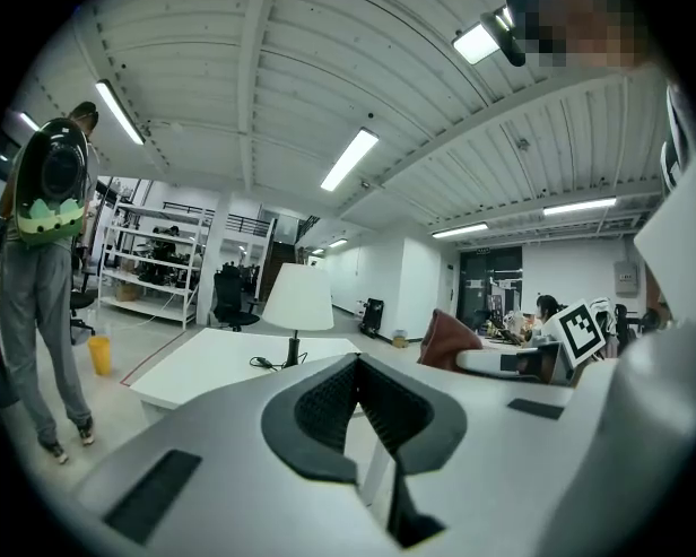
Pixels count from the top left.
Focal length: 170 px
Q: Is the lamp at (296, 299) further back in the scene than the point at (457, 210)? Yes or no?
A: no
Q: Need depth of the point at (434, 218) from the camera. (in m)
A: about 3.4 m
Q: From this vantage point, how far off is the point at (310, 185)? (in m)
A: about 3.0 m
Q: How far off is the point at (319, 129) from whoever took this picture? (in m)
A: about 1.7 m
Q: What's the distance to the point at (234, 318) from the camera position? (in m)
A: about 2.1 m
